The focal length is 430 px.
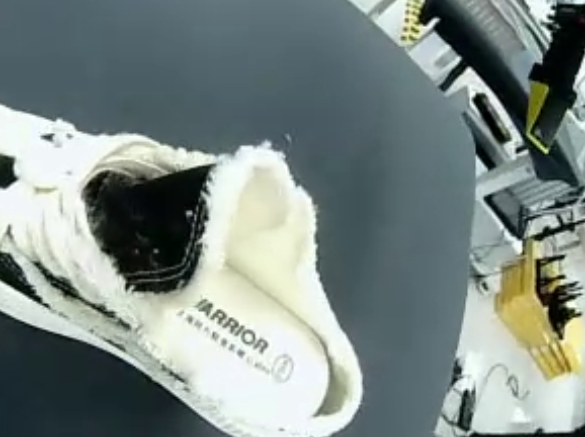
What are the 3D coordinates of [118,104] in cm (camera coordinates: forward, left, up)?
(25.8, 10.7, 7.9)

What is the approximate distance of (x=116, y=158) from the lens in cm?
14.7

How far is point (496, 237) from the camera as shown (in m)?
1.694

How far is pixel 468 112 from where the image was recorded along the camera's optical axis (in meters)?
1.899

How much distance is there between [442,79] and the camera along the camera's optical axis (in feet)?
4.154

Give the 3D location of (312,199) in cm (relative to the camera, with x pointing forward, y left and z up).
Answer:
(32.5, -1.6, 1.5)

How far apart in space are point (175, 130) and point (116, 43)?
0.085 metres

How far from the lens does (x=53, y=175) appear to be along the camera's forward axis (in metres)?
0.138

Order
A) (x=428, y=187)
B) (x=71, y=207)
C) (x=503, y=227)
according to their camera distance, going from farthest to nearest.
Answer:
(x=503, y=227) → (x=428, y=187) → (x=71, y=207)

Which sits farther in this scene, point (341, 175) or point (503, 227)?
point (503, 227)

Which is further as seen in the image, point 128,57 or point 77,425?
point 128,57

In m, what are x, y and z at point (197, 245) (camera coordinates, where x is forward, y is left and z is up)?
(0.109, 0.025, -0.007)

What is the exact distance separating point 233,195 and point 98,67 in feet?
0.693

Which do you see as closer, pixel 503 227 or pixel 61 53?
pixel 61 53

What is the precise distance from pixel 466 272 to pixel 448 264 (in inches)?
1.51

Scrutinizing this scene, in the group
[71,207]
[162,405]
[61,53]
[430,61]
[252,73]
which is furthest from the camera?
[430,61]

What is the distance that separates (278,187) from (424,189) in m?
0.323

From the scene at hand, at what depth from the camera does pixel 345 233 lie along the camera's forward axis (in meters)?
0.333

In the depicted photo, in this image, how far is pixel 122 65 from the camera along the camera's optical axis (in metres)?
0.273

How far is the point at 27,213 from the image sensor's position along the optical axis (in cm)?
13.4

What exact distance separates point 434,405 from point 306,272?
23.9 centimetres

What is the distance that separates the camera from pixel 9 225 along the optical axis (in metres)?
0.132

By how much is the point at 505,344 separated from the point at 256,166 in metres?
2.324
